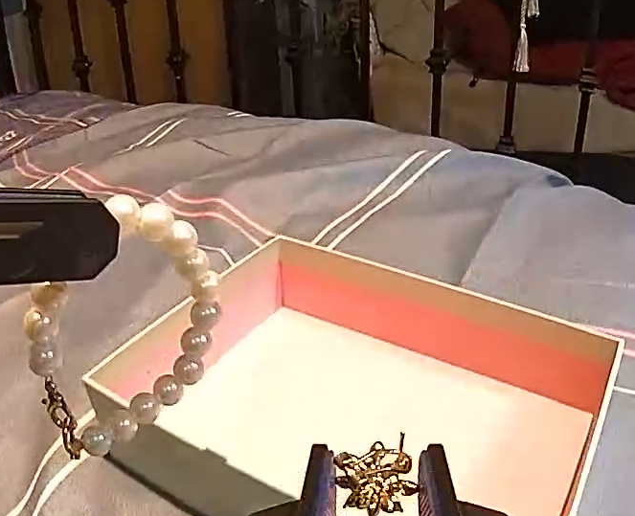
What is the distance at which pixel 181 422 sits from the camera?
28.2 centimetres

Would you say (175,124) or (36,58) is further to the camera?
(36,58)

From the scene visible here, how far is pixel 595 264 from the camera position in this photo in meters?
0.378

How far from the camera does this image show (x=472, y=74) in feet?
4.301

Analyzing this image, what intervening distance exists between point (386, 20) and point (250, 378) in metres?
1.377

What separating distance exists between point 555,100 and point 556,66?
0.292 ft

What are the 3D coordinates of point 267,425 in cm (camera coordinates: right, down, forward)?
(-2.5, 8.1, 27.9)

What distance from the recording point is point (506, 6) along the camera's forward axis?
1329mm

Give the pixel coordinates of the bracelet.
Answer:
[206, 318]

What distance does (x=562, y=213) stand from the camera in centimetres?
43.3

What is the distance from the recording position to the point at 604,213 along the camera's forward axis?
1.435ft

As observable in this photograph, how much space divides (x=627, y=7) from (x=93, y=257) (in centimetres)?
154.2

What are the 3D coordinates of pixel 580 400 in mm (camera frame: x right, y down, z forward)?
(134, 72, 273)

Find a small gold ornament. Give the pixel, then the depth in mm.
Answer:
(373, 480), 120 mm

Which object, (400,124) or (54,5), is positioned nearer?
(54,5)

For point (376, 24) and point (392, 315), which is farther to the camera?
point (376, 24)

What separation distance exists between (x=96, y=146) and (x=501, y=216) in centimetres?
42.2

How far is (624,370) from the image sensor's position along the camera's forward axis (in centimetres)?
29.4

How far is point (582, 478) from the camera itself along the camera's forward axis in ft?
0.599
